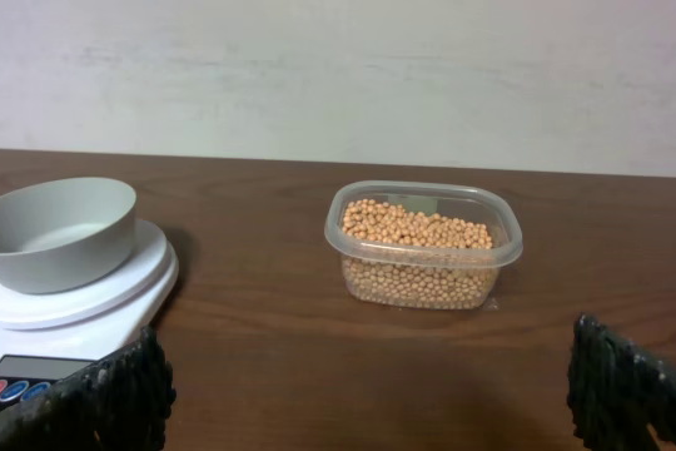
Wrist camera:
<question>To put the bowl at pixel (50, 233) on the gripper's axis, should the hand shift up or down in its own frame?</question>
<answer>down</answer>
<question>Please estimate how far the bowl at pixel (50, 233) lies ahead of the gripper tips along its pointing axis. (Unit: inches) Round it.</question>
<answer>around 10 in</answer>
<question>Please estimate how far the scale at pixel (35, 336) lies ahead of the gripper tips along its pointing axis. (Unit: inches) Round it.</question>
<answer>around 6 in</answer>
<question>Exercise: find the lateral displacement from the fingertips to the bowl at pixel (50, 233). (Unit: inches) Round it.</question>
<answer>11 in to the left</answer>
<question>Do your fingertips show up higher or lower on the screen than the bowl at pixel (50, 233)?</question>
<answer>lower</answer>
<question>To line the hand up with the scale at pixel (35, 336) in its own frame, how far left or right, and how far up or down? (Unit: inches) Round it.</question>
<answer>9 in to the left, then 5 in down</answer>
